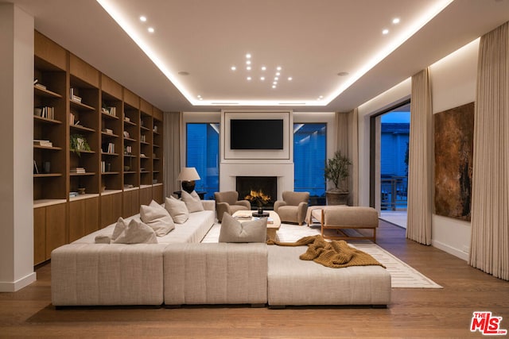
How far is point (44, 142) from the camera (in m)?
4.029
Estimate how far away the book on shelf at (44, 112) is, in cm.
419.1
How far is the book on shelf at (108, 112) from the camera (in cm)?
612.5
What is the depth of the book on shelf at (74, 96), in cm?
473.2
